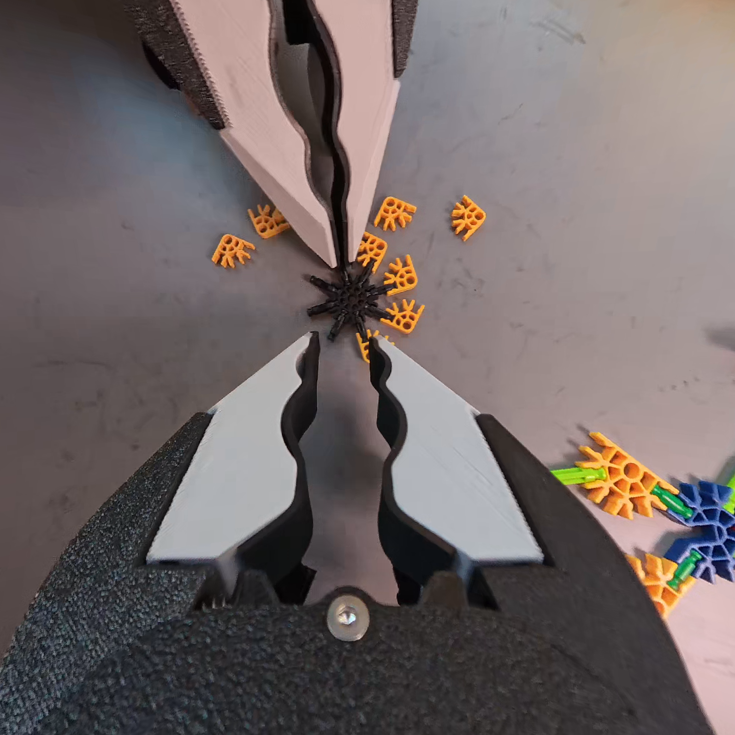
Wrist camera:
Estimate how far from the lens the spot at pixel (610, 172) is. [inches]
Around 7 in
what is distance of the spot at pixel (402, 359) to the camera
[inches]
Around 5 in
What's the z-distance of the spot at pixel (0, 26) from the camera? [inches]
Around 7 in
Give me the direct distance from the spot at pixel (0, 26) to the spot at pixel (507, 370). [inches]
Around 12 in
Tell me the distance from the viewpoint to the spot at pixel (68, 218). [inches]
Around 7 in
